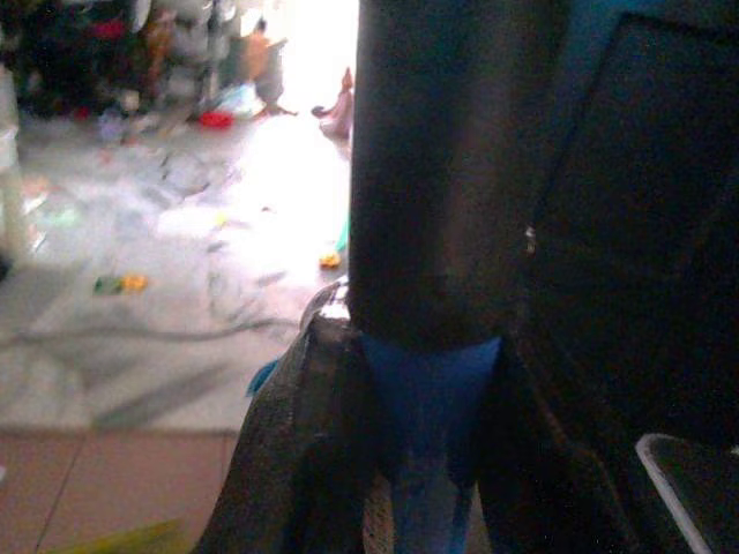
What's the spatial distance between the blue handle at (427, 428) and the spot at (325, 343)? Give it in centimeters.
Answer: 2.1 centimeters
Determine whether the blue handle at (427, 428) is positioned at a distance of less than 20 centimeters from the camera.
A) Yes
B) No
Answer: A)
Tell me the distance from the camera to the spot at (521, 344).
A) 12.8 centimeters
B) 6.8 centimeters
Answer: B)
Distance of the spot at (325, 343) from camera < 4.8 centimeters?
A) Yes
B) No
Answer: B)
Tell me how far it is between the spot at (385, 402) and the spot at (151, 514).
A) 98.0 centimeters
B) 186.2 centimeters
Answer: A)
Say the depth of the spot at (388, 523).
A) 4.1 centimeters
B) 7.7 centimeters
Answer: B)
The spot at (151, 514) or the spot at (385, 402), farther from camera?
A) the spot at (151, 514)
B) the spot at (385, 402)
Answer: A)
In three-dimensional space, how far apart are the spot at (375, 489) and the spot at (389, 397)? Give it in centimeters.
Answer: 1.8 centimeters
